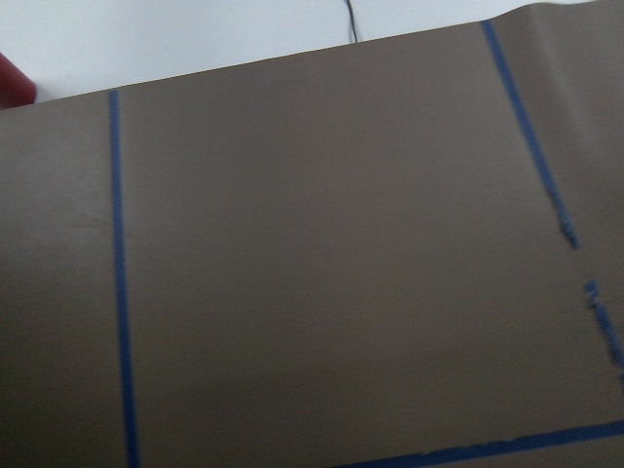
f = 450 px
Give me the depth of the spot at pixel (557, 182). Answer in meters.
Roughly 0.411 m from the viewpoint.

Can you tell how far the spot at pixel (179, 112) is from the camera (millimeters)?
It's 467 mm away.

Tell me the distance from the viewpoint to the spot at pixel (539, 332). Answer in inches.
14.6 in from the camera.

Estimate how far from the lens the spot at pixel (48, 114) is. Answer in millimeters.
Maybe 480 mm.

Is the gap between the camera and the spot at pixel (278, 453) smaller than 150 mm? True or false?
false

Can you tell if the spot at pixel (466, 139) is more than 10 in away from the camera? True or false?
true

